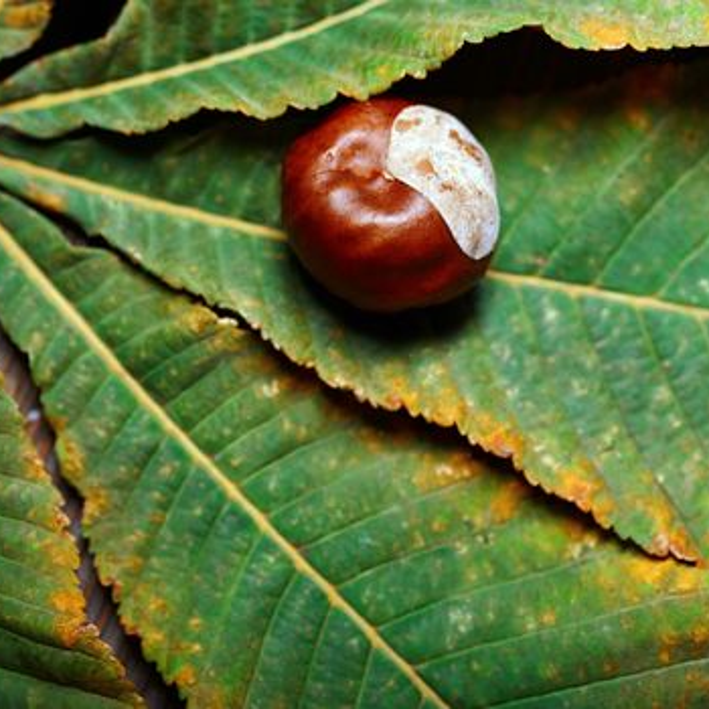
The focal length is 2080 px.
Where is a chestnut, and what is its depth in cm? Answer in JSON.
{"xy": [391, 205], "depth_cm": 28.1}
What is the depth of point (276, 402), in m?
0.293
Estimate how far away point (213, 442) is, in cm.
29.2
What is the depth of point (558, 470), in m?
0.288
